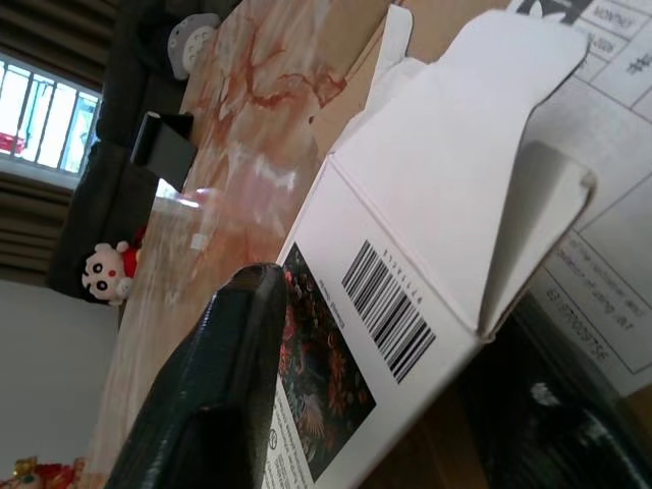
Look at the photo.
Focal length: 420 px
[request] Tell me the distance between the camera and the spot at (280,179). [cm] Just the number.
[reply] 25.8
[request] So is the spot at (386,318) further from the camera than 4.5 cm, would you say?
[reply] yep
[request] From this vantage point, how far off is the spot at (348,313)? [cm] Just the number.
[reply] 9.0
[request] From the camera's point of view, is the spot at (381,310) more than 5 cm away?
[reply] yep
